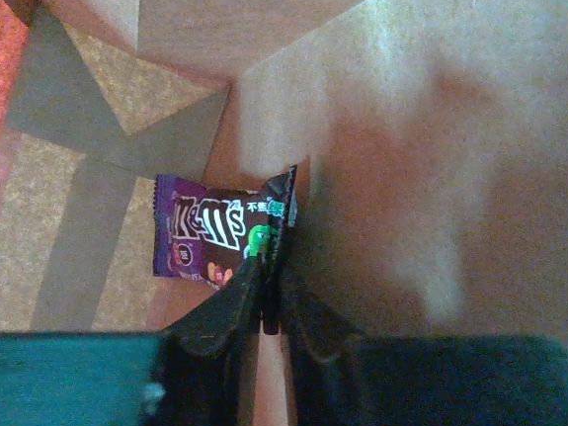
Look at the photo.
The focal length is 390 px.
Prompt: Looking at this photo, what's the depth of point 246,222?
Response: Approximately 15.3 cm.

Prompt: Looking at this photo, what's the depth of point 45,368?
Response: Approximately 3.1 cm.

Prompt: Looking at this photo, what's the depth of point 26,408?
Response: Approximately 2.9 cm.

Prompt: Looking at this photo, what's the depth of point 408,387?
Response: Approximately 3.1 cm.

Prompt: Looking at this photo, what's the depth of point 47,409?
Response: Approximately 2.9 cm.

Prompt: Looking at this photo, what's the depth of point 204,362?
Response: Approximately 4.2 cm.

